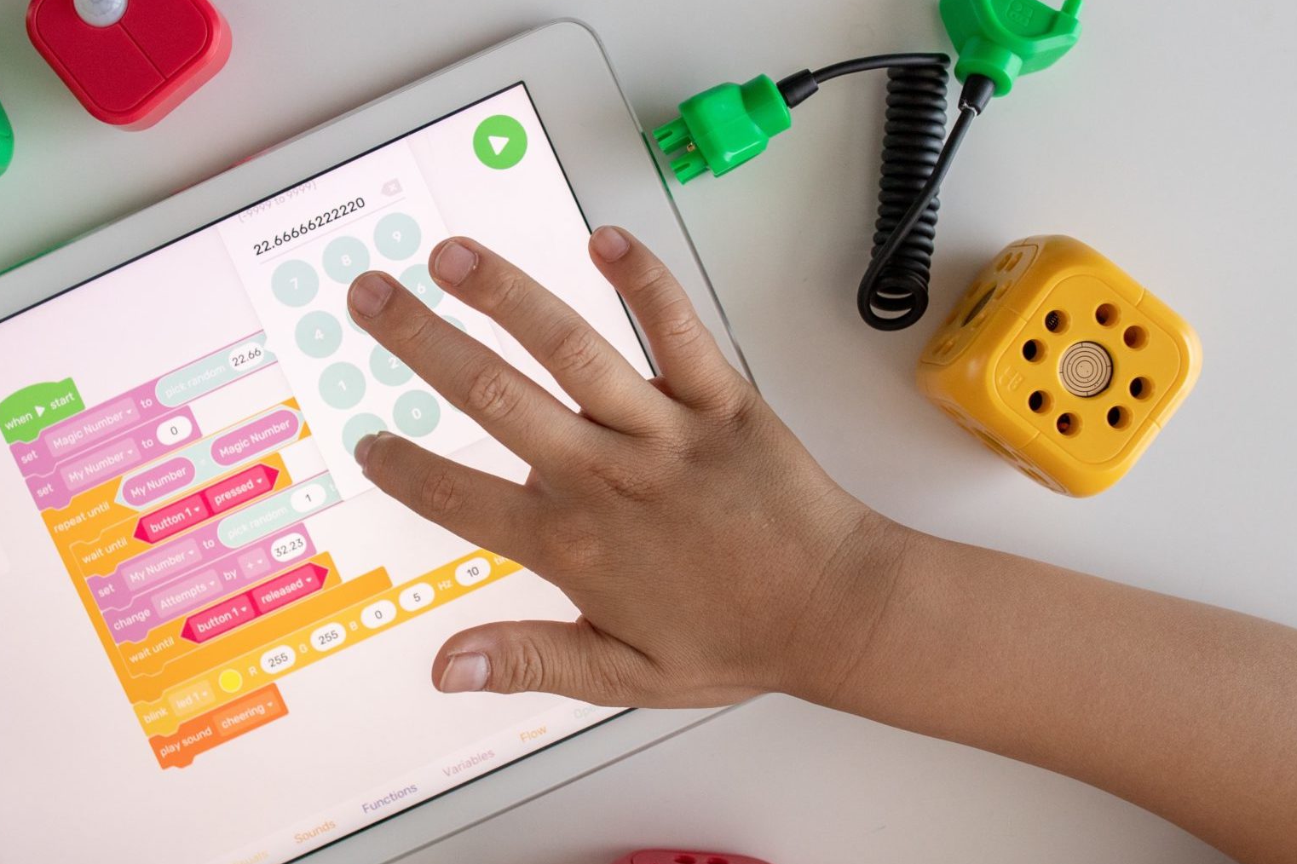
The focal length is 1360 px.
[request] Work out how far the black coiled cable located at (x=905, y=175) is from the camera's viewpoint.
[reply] Roughly 34 cm from the viewpoint.
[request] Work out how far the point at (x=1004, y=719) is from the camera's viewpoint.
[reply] Roughly 32 cm from the viewpoint.
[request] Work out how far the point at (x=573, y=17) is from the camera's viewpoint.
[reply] Roughly 35 cm from the viewpoint.
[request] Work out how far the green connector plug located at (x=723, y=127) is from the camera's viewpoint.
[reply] Roughly 33 cm from the viewpoint.
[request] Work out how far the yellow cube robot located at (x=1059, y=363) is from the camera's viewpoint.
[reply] Roughly 33 cm from the viewpoint.
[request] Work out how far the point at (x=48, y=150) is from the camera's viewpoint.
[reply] Roughly 35 cm from the viewpoint.
